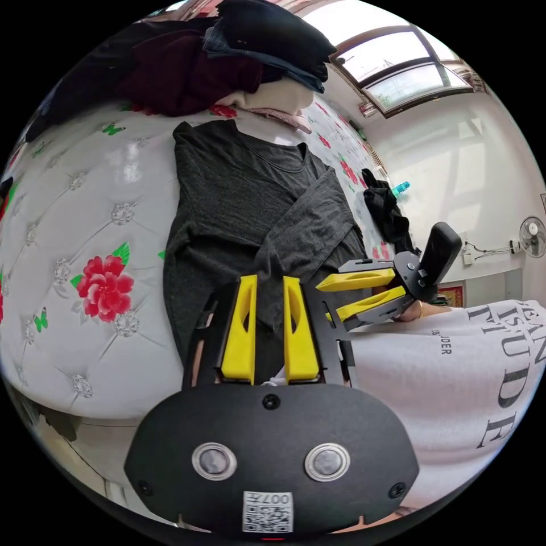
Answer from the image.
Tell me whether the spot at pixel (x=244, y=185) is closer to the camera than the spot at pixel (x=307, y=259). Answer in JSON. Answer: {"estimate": true}
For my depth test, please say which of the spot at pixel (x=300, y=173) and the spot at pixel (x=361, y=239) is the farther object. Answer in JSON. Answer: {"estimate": "spot at pixel (x=361, y=239)"}
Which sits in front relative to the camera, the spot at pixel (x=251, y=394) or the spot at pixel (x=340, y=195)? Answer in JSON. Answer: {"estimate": "spot at pixel (x=251, y=394)"}
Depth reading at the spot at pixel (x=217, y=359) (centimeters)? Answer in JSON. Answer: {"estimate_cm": 6.3}
